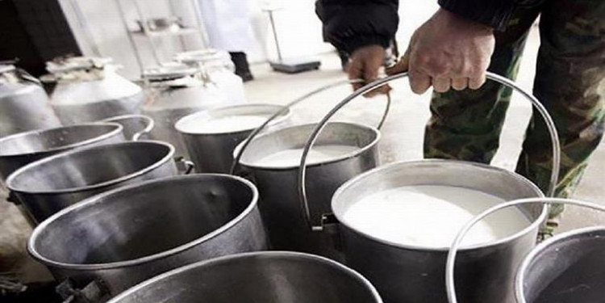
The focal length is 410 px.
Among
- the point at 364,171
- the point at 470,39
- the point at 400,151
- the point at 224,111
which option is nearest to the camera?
the point at 470,39

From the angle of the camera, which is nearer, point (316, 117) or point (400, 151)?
point (400, 151)

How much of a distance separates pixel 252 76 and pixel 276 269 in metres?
3.12

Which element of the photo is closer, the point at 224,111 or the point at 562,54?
the point at 562,54

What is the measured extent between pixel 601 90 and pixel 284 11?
3.32 m

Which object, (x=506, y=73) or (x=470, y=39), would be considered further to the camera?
(x=506, y=73)

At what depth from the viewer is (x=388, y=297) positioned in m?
0.51

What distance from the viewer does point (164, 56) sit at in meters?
3.34

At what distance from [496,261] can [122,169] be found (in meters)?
0.73

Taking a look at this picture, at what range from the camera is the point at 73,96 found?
1.36 meters

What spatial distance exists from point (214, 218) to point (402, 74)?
1.18ft

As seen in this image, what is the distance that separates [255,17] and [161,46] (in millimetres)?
940

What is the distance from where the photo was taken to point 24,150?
101 centimetres

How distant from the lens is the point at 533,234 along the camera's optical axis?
456 millimetres

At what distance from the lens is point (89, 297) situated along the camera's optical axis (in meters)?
0.44

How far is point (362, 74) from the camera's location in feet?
2.47

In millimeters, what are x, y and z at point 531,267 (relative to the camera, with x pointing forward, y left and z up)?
(410, -231, -117)

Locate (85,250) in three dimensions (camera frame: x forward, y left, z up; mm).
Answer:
(615, 328, -150)

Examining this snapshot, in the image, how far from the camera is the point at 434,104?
1005 millimetres

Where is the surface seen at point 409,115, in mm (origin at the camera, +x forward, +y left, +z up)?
(1969, -519, 176)

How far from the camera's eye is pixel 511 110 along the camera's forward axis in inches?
72.2

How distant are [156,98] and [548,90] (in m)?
1.05

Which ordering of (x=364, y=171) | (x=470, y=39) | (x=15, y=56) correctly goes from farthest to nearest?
(x=15, y=56) > (x=364, y=171) > (x=470, y=39)
